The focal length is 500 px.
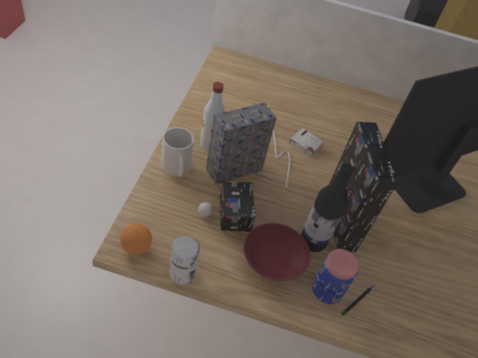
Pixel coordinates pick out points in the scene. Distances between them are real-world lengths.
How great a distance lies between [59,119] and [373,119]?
152.5 centimetres

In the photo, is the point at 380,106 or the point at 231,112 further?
the point at 380,106

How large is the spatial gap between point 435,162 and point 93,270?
130.9 centimetres

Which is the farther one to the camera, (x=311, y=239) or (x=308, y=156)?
(x=308, y=156)

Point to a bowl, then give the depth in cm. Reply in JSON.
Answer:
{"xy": [276, 252], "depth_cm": 132.9}

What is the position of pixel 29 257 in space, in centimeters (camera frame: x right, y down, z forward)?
(-81.6, 30.7, 196.2)

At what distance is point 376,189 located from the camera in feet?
3.819

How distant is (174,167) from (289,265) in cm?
42.1

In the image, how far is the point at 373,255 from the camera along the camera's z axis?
1.374 meters

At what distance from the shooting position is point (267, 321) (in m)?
1.219

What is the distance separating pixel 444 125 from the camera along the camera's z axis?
131.7cm

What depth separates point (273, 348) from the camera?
6.131 ft

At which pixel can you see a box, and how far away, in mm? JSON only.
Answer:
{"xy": [306, 142], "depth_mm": 1587}

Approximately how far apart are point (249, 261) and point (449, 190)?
0.717 m

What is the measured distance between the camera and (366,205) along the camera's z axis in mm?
1209

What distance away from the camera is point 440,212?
1.512 m

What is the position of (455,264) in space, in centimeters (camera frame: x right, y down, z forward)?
(59.9, 23.7, 139.5)

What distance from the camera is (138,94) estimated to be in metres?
2.665

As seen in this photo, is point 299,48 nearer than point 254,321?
Yes
